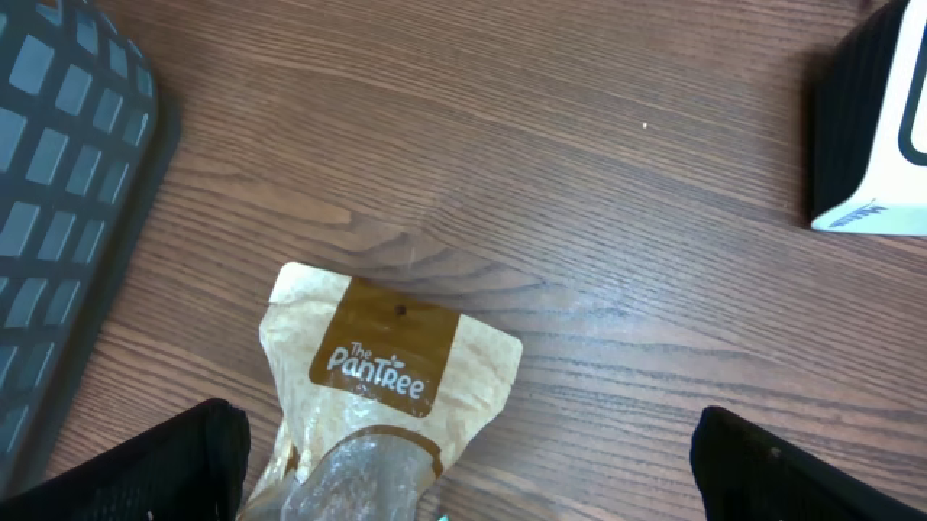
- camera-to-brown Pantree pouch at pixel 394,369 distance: 252 millimetres
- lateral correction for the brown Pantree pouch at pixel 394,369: left
